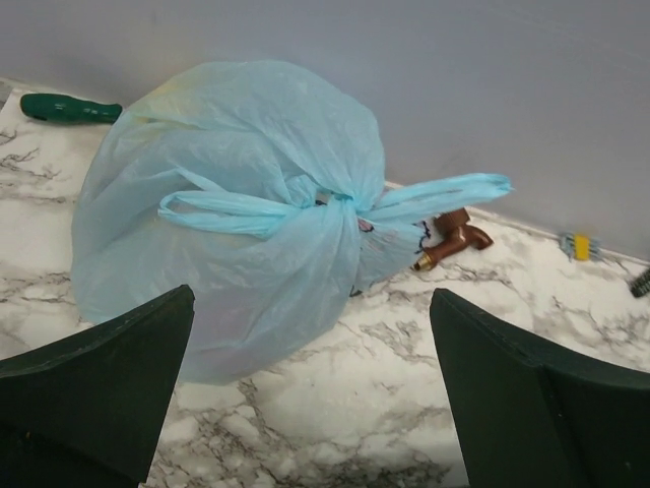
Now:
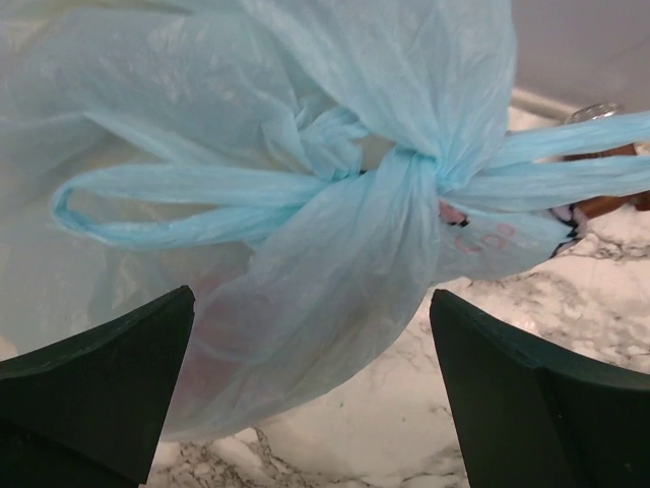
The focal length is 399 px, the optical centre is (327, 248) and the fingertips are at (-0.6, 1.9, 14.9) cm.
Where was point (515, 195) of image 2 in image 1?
[394, 215]
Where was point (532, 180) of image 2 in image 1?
[401, 206]
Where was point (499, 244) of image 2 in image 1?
[391, 239]
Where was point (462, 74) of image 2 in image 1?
[360, 158]
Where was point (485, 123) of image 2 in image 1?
[374, 180]
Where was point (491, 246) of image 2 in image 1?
[387, 242]
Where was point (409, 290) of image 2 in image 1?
[348, 267]
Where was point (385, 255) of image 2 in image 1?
[334, 244]
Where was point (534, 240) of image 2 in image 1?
[408, 235]
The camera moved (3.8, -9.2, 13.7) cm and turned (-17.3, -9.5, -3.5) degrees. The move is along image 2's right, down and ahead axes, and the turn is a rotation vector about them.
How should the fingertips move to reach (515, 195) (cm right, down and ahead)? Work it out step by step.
In image 1: (394, 215)
Lens distortion: small
Corrected for the turn = (394, 215) rotated by (17.3, 9.5, 3.5) degrees = (479, 89)
Disparity in y = 89 - 195 = -106 px
Pixels from centre = 89 - 248 = -159 px
Depth = (focal length * move down - pixels from centre * move ahead) / disparity = (399 * (-9.2) - (-159) * 13.7) / (-106) = (-3670.8 - (-2178.3)) / (-106) = -1492.5 / (-106) = 14.1 cm
Right of the camera = (x - centre x) * depth / focal length = (515 - 327) * 14.1 / 399 = 6.6 cm
Down from the camera = (y - centre y) * depth / focal length = (195 - 248) * 14.1 / 399 = -1.9 cm
Offset = (right, down, depth) - fingertips = (6.6, -1.9, 14.1) - (-0.6, 1.9, 14.9) = (7.2, -3.8, -0.8) cm
Would closing now pinch that exact spot? no
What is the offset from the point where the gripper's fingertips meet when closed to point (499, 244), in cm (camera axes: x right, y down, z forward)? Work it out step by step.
In image 1: (391, 239)
Lens distortion: small
Corrected for the turn = (391, 239) rotated by (17.3, 9.5, 3.5) degrees = (472, 117)
Disparity in y = 117 - 244 = -127 px
Pixels from centre = 117 - 248 = -131 px
Depth = (focal length * move down - pixels from centre * move ahead) / disparity = (399 * (-9.2) - (-131) * 13.7) / (-127) = (-3670.8 - (-1794.7)) / (-127) = -1876.1 / (-127) = 14.8 cm
Right of the camera = (x - centre x) * depth / focal length = (499 - 327) * 14.8 / 399 = 6.4 cm
Down from the camera = (y - centre y) * depth / focal length = (244 - 248) * 14.8 / 399 = -0.1 cm
Offset = (right, down, depth) - fingertips = (6.4, -0.1, 14.8) - (-0.6, 1.9, 14.9) = (7.0, -2.0, -0.1) cm
Would closing now pinch that exact spot? no
